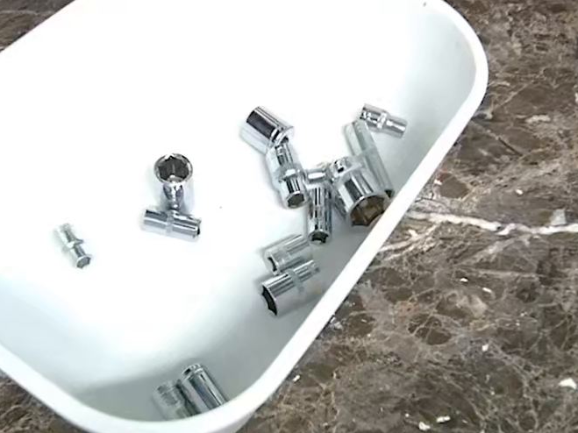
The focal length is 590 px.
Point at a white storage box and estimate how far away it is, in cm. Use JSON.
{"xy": [117, 81], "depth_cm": 28.7}
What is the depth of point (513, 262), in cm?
30.2
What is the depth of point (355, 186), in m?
0.290
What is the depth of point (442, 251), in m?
0.300
